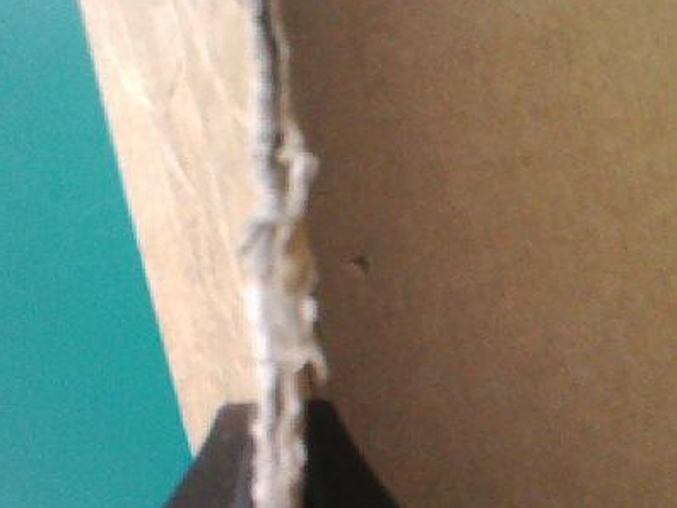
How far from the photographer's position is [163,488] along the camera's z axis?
0.44m

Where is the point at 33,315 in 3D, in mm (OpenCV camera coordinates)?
(-179, 36, 488)

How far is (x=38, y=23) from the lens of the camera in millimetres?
424

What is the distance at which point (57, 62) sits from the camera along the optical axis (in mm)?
422

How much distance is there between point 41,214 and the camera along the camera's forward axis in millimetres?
460

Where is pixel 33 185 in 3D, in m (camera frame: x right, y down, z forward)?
(-0.169, -0.038, 0.459)

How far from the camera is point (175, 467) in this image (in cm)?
43.2

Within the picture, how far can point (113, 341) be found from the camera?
443mm

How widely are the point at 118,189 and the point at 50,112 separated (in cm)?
6.2

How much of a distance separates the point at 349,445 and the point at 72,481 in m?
0.44

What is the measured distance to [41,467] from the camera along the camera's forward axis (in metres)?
0.52

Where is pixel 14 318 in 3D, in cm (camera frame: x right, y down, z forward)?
(-19.6, 3.9, 50.1)

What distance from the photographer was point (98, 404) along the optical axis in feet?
1.52

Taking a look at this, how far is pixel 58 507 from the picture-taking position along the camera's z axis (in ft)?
1.68

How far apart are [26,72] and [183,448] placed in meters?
0.21
